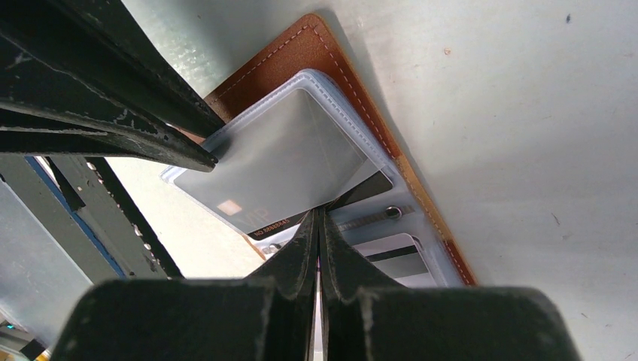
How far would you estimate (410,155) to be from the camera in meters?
0.121

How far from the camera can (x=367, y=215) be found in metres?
0.137

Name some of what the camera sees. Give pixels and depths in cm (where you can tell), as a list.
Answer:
- clear sleeve (350,124)
- small metal stud (391,212): 13.2 cm
- grey card (286,150): 12.3 cm
- card holder (301,53): 11.3 cm

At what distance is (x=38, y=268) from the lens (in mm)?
346

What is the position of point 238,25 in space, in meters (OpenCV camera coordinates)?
(-0.031, -0.057, 0.120)

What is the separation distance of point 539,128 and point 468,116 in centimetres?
2.1

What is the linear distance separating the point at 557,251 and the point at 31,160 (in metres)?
0.316

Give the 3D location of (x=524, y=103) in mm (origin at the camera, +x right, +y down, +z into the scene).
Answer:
(62, -24, 98)

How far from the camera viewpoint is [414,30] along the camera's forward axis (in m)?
0.099

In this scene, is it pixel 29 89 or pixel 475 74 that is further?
pixel 475 74

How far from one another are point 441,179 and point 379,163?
0.024 meters

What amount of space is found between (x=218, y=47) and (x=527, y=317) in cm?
13.2

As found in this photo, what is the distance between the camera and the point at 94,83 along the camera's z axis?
8.2cm

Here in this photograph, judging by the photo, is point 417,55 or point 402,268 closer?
point 417,55

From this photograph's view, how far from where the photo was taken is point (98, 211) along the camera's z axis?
233 mm

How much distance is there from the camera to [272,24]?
0.376 feet

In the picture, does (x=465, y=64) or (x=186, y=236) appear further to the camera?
(x=186, y=236)

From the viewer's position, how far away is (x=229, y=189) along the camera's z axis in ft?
0.466
